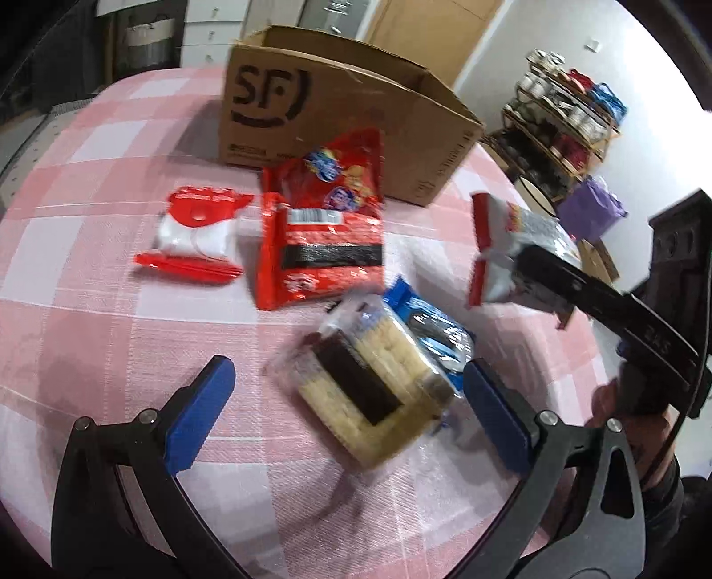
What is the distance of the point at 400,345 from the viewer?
0.12 m

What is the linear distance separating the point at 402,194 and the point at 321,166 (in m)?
0.10

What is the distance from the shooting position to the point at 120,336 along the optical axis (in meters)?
0.11

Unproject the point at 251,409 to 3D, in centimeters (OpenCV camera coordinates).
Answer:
(-4.6, 6.2, 11.6)

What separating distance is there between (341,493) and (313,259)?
123mm

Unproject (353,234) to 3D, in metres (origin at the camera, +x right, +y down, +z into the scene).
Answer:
(0.004, -0.026, 0.149)

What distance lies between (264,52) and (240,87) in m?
0.03

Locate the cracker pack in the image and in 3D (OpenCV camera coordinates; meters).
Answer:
(378, 392), at (0.014, 0.050, 0.115)

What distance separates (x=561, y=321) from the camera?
0.14m

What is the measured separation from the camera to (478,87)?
179.4cm

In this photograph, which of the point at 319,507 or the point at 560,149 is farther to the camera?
the point at 560,149

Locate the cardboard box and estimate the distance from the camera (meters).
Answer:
(337,116), 0.165 meters

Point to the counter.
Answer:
(89, 276)

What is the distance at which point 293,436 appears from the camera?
116mm

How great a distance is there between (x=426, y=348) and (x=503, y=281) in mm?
59

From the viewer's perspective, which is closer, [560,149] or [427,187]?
[427,187]

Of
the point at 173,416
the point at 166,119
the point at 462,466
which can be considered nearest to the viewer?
the point at 173,416

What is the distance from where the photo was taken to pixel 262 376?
0.417 feet

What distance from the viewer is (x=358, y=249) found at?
0.15 metres

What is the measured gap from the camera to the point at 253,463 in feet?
0.34
